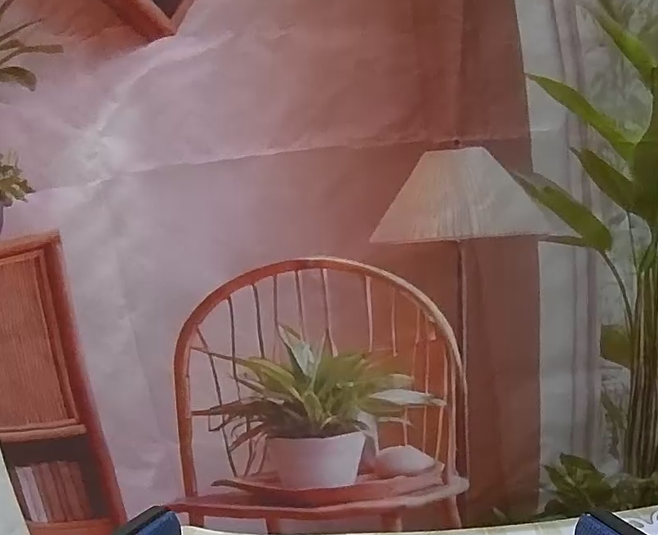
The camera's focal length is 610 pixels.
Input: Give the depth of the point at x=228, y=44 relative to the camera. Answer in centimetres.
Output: 76.5 cm
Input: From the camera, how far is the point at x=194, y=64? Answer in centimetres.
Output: 77.1 cm
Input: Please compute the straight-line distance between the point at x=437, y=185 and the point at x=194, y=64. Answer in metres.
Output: 0.360 m
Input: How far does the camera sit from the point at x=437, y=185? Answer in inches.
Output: 30.6 in
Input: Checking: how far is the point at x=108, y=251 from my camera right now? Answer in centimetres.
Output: 80.9 cm
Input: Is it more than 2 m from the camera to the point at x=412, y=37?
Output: no
